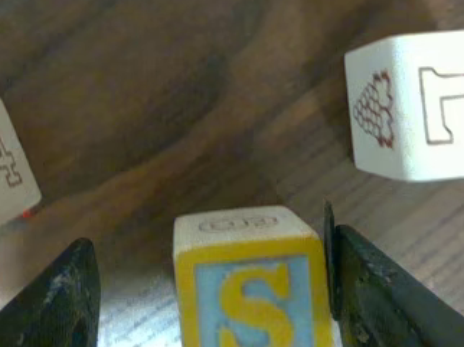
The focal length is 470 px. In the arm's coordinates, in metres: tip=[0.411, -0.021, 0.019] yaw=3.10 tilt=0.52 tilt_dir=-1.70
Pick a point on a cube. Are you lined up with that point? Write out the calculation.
Cube: pixel (443, 102)
Spot straight below the gripper: (202, 277)
Gap right in the image ≈ 0.050 m
Gap up in the image ≈ 0.035 m
Image right, in the arm's axes = (cos(yaw), sin(yaw)) = (cos(3.10), sin(3.10)) = (-0.999, 0.042)
Image up, in the arm's axes = (-sin(yaw), cos(yaw)) = (-0.042, -0.999)
Move = gap right × image right + gap up × image up = 0.050 × (-0.999, 0.042) + 0.035 × (-0.042, -0.999) = (-0.051, -0.033) m
Goal = tip + move = (0.411, -0.021) + (-0.051, -0.033) = (0.360, -0.054) m
Distance to move = √((-0.051)² + (-0.033)²) = 0.061 m
Lined up (within 0.02 m)? 0.061 ≥ 0.02, so no
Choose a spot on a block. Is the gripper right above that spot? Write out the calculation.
Block: pixel (247, 251)
Spot straight below the gripper: (202, 277)
Gap right in the image ≈ 0.009 m
Gap up in the image ≈ 0.005 m
Image right, in the arm's axes = (cos(yaw), sin(yaw)) = (cos(3.10), sin(3.10)) = (-0.999, 0.042)
Image up, in the arm's axes = (-sin(yaw), cos(yaw)) = (-0.042, -0.999)
Move = gap right × image right + gap up × image up = 0.009 × (-0.999, 0.042) + 0.005 × (-0.042, -0.999) = (-0.009, -0.005) m
Goal = tip + move = (0.411, -0.021) + (-0.009, -0.005) = (0.402, -0.026) m
Distance to move = √((-0.009)² + (-0.005)²) = 0.010 m
Lined up (within 0.02 m)? 0.010 < 0.02, so yes
